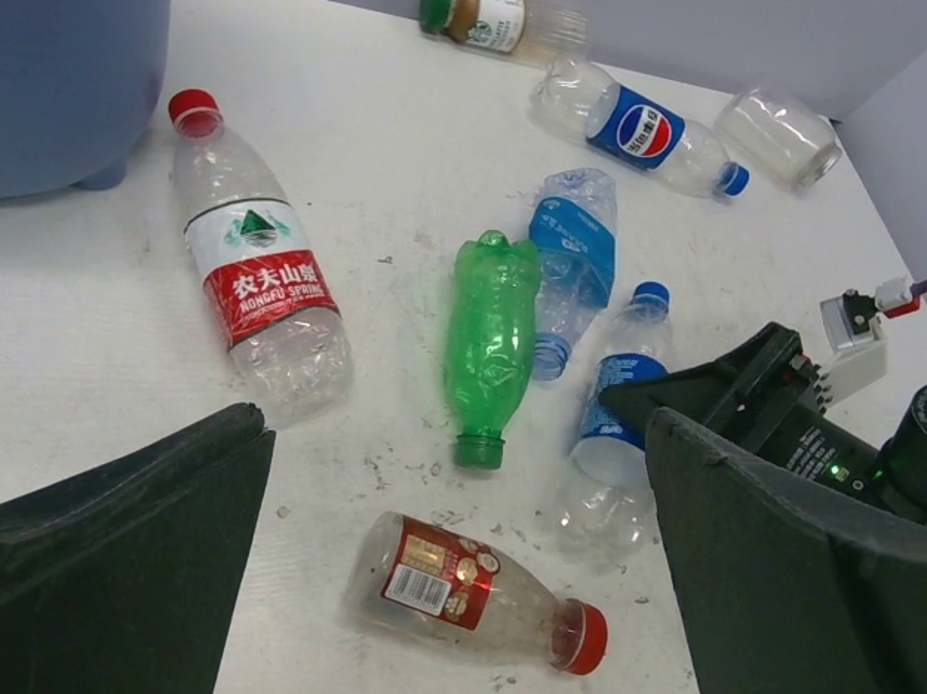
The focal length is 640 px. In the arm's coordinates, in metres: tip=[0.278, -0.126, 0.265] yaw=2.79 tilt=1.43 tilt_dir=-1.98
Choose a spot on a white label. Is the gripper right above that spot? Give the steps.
White label: pixel (416, 589)
Going straight down, the gripper lands at: (285, 592)
Error right in the picture ~ 0.058 m
Error up in the picture ~ -0.002 m
Picture right, in the arm's axes = (cos(yaw), sin(yaw)) = (cos(2.79), sin(2.79)) = (-0.939, 0.344)
Picture up, in the arm's axes = (-sin(yaw), cos(yaw)) = (-0.344, -0.939)
Move = error right * picture right + error up * picture up = 0.058 * (-0.939, 0.344) + (-0.002) * (-0.344, -0.939) = (-0.054, 0.022) m
Target = tip + move = (0.278, -0.126) + (-0.054, 0.022) = (0.224, -0.104) m
Length of the move = sqrt((-0.054)**2 + 0.022**2) = 0.058 m
Lined up (within 0.02 m)? 0.058 >= 0.02, so no
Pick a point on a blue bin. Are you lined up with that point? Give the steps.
Blue bin: pixel (9, 70)
Going straight down, the gripper lands at: (285, 592)
Error right in the picture ~ -0.179 m
Error up in the picture ~ 0.203 m
Picture right, in the arm's axes = (cos(yaw), sin(yaw)) = (cos(2.79), sin(2.79)) = (-0.939, 0.344)
Picture up, in the arm's axes = (-sin(yaw), cos(yaw)) = (-0.344, -0.939)
Move = error right * picture right + error up * picture up = -0.179 * (-0.939, 0.344) + 0.203 * (-0.344, -0.939) = (0.098, -0.252) m
Target = tip + move = (0.278, -0.126) + (0.098, -0.252) = (0.376, -0.378) m
Length of the move = sqrt(0.098**2 + (-0.252)**2) = 0.270 m
Lined up (within 0.02 m)? 0.270 >= 0.02, so no
